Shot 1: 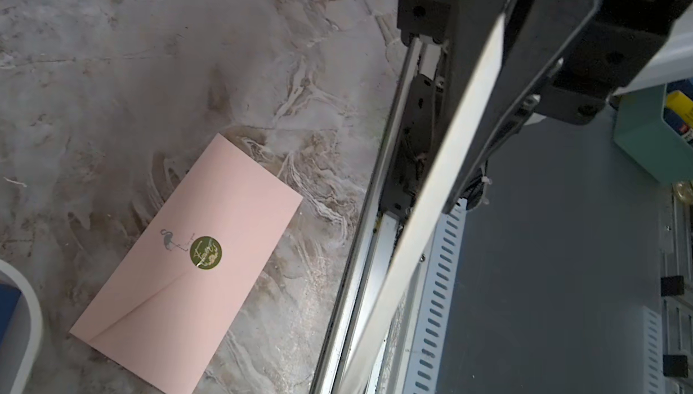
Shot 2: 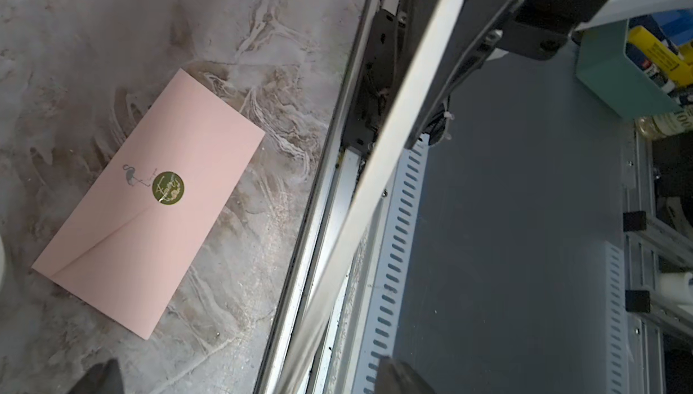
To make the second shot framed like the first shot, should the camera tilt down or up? up
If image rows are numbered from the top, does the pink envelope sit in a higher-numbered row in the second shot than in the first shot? no
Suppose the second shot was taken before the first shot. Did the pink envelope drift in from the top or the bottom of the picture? the top
